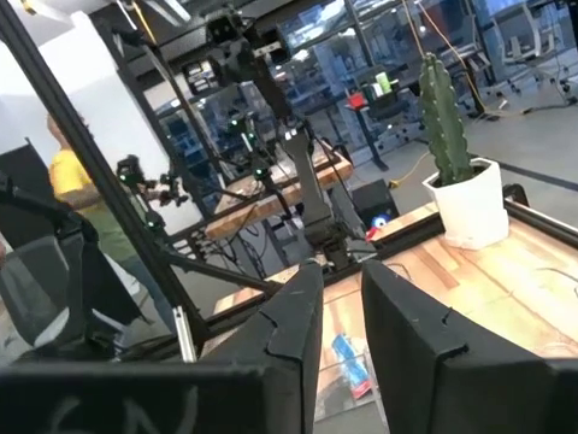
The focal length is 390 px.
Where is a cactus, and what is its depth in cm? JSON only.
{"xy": [443, 125], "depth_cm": 70.5}
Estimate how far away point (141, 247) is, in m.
0.820
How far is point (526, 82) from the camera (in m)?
4.663
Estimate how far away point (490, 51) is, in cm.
478.5
